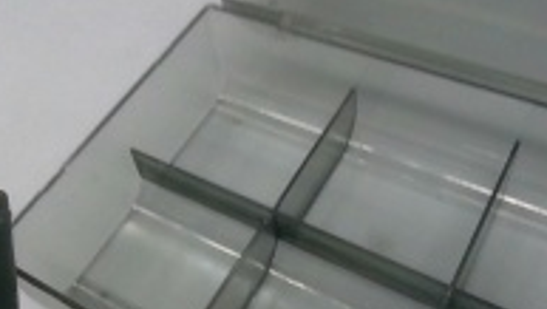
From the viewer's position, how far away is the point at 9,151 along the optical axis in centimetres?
26.1

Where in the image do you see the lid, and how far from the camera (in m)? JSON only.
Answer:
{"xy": [525, 35], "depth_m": 0.268}

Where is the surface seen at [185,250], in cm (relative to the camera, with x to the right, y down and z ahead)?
(-3.2, 3.5, 21.8)

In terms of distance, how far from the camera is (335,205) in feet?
0.736

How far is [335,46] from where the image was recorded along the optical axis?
0.222m

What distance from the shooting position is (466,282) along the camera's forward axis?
0.199 meters

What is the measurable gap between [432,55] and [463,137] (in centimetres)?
3.2

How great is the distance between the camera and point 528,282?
19.9 centimetres

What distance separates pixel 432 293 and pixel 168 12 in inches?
7.56

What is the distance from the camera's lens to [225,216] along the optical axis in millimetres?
221

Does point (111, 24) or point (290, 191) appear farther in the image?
point (111, 24)

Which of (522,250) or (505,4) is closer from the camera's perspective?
(522,250)

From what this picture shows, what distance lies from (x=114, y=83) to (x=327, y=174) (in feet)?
0.368

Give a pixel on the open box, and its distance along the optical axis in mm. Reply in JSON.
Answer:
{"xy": [324, 197], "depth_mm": 227}

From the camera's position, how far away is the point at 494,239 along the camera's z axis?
209 mm

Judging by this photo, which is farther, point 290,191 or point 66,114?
point 66,114

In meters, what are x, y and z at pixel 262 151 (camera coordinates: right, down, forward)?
(-0.005, -0.001, 0.244)

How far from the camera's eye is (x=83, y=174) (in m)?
0.202

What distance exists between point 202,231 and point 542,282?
0.375ft
